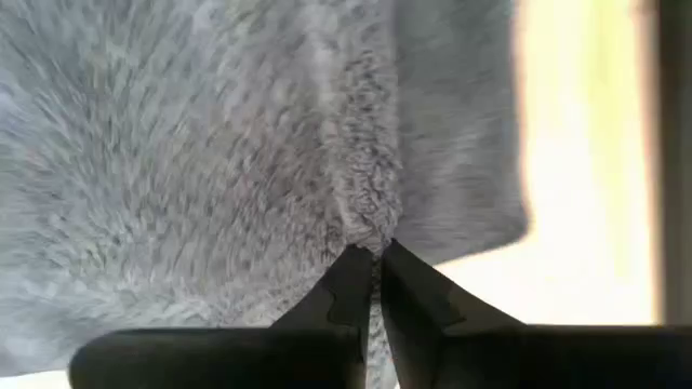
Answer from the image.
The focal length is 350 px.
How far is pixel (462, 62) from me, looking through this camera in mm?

113 millimeters

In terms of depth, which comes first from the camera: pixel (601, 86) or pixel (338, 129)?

pixel (338, 129)

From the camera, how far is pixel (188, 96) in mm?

107 millimeters

